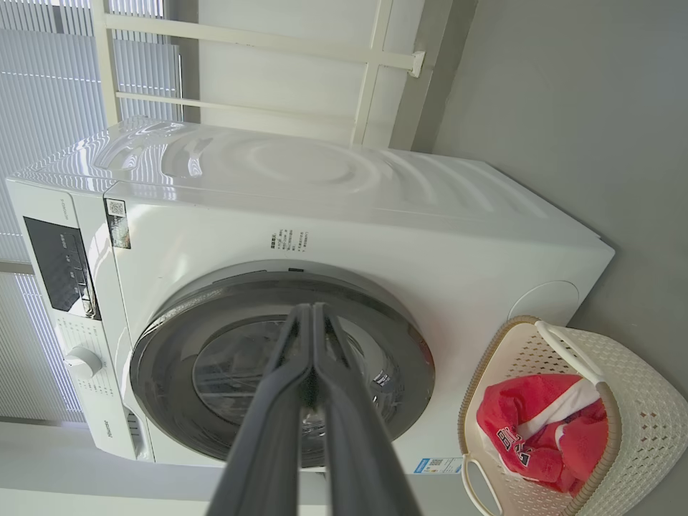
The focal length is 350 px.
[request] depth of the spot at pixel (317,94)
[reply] Around 1.34 meters.
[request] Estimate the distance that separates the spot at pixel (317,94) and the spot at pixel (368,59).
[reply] Around 0.21 meters.
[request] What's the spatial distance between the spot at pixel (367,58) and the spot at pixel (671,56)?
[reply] Around 0.92 meters.
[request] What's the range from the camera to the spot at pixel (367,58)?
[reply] Around 1.27 meters.
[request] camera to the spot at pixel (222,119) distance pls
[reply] Around 1.31 meters.
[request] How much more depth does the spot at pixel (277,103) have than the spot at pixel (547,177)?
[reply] Around 0.60 meters.
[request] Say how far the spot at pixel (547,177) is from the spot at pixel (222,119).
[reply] Around 1.08 meters.
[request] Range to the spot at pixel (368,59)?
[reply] Around 1.26 meters.
